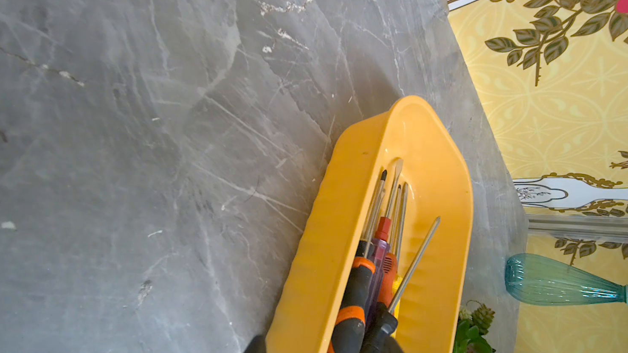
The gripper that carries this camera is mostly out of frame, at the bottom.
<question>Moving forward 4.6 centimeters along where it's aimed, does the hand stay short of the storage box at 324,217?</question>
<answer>Yep.</answer>
